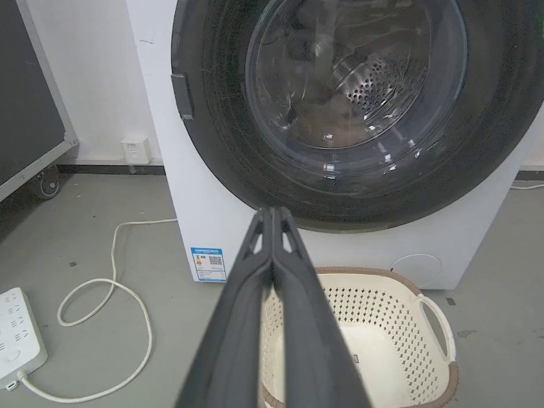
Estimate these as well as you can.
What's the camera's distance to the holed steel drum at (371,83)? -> 43.4 cm
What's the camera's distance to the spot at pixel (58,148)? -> 103.3 cm
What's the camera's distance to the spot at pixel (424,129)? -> 43.8 cm
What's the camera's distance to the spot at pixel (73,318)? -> 65.6 cm
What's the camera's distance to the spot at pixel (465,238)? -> 55.3 cm
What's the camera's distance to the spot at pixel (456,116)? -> 39.0 cm
